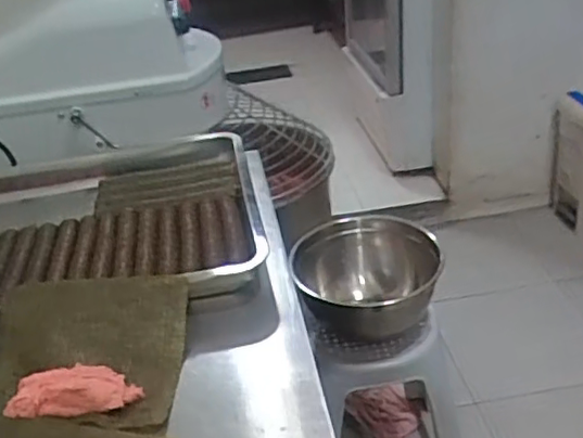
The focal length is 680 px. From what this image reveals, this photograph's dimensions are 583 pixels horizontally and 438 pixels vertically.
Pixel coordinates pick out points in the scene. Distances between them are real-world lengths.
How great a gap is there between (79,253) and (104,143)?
459 mm

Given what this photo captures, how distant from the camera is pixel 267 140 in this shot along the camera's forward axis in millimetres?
1369

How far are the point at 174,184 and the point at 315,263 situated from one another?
418 millimetres

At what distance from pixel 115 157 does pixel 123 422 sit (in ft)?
1.869

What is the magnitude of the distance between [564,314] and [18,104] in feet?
5.121

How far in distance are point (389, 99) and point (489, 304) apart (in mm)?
713

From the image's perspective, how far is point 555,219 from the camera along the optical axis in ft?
7.180

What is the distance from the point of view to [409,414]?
1611mm

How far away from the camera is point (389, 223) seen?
4.212 feet

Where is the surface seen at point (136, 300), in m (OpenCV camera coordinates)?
(-0.168, 0.089, 0.731)

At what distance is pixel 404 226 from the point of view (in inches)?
50.40

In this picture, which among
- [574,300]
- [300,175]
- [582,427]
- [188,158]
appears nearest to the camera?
[188,158]

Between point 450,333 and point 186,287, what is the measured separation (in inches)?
53.18

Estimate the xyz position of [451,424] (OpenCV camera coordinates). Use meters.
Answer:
(0.376, 0.485, 1.599)

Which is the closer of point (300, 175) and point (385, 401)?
point (300, 175)

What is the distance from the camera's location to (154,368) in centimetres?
68.9

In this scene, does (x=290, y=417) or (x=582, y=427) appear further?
(x=582, y=427)

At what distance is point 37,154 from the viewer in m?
1.291

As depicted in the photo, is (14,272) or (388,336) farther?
(388,336)

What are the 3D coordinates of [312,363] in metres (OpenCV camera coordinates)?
(0.021, 0.146, 0.682)

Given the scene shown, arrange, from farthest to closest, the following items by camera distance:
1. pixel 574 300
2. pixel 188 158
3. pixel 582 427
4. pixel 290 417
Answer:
pixel 574 300, pixel 582 427, pixel 188 158, pixel 290 417

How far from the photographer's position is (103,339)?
0.700 metres

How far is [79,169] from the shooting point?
1075mm
